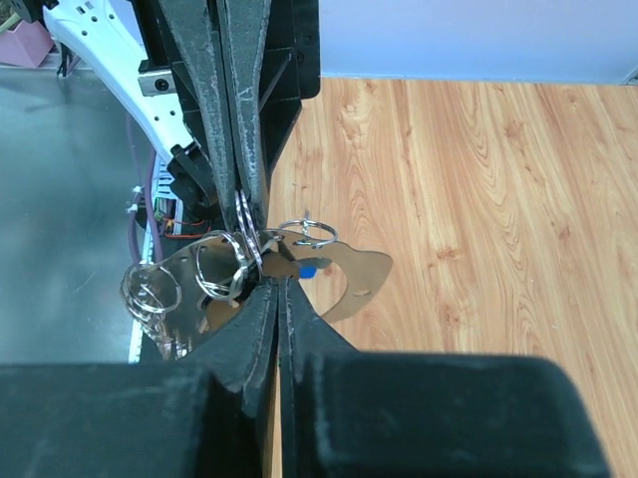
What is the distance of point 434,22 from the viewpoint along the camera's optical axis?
70.1 centimetres

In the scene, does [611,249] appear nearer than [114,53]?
No

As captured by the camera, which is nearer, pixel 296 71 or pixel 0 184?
pixel 296 71

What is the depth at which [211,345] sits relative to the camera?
0.282 feet

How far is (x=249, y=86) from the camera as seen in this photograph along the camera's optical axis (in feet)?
0.408

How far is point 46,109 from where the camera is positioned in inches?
24.74

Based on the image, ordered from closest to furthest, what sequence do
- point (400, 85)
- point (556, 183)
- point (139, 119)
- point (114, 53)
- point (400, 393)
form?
point (400, 393) < point (114, 53) < point (139, 119) < point (556, 183) < point (400, 85)

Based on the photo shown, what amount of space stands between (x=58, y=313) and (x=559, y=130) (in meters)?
0.796

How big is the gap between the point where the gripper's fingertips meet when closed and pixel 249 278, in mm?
16

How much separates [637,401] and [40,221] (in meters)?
0.800

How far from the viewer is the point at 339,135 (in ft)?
2.204

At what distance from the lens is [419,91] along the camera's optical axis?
731 millimetres

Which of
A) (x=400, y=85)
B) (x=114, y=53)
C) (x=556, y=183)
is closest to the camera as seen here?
(x=114, y=53)

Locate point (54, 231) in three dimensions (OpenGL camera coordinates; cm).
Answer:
(-36.0, 1.0, -54.8)

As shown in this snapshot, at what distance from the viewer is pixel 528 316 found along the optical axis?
585 mm

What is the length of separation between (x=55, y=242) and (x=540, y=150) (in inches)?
28.96

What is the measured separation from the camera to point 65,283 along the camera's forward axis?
1.708 ft

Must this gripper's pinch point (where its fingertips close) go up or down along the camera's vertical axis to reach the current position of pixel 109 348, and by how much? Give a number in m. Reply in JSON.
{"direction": "down", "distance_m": 0.115}

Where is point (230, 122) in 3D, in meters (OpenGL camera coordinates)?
(-0.027, 0.035, -0.126)

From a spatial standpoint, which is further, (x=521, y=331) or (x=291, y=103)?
(x=521, y=331)

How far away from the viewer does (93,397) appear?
0.103ft

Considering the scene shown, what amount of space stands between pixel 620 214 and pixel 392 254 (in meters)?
0.358

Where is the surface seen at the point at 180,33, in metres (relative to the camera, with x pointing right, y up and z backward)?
(-0.041, 0.062, -0.124)

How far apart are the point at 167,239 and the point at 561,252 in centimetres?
54.9

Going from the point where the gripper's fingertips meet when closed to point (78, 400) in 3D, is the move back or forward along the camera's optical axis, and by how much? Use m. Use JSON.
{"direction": "back", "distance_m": 0.117}

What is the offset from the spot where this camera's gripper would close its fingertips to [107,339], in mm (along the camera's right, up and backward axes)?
(-239, -105, -352)

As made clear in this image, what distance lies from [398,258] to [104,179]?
0.432 meters
